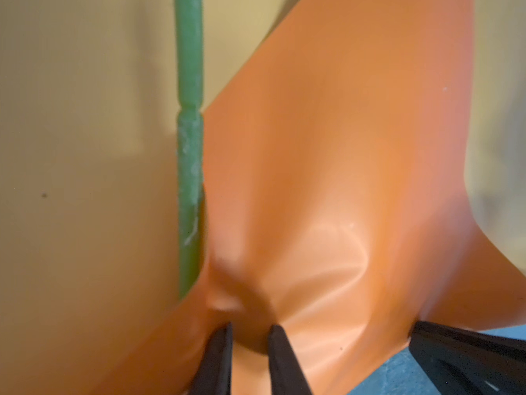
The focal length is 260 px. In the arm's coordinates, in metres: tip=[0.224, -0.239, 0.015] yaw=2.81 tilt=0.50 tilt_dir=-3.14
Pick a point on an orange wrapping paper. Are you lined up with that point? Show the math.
Orange wrapping paper: pixel (349, 248)
Going straight down, the gripper lands at: (241, 345)
Offset right in the image ≈ 0.049 m
Offset up in the image ≈ 0.024 m
Image right, in the arm's axes = (cos(yaw), sin(yaw)) = (cos(2.81), sin(2.81)) = (-0.946, 0.326)
Image up, in the arm's axes = (-sin(yaw), cos(yaw)) = (-0.326, -0.946)
Move = offset right * image right + offset up * image up = 0.049 * (-0.946, 0.326) + 0.024 * (-0.326, -0.946) = (-0.054, -0.007) m
Target = tip + move = (0.224, -0.239) + (-0.054, -0.007) = (0.170, -0.246) m
Length of the move = sqrt((-0.054)^2 + (-0.007)^2) = 0.054 m
Lined up (within 0.02 m)? 0.054 >= 0.02, so no
